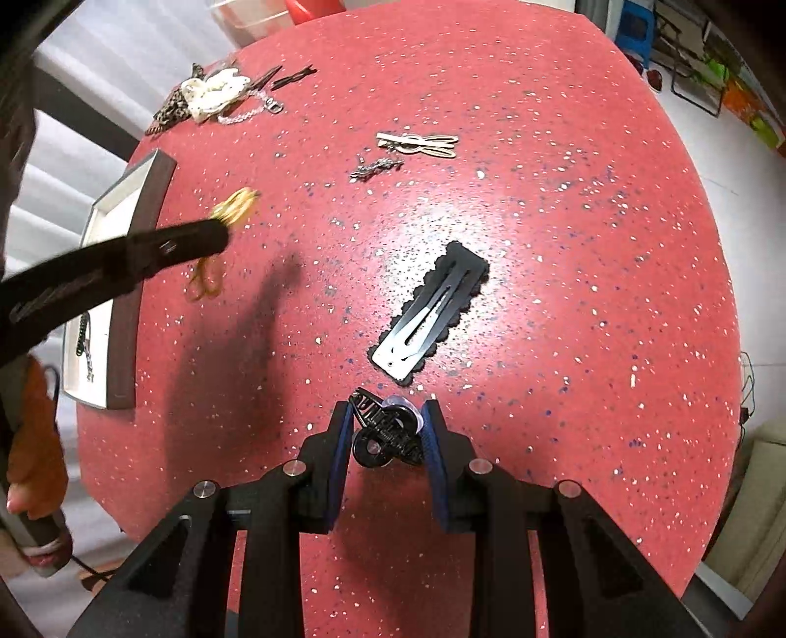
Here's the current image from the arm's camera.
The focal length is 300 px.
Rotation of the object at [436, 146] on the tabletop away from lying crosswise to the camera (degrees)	11
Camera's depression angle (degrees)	74
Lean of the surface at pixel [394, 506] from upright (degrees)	90
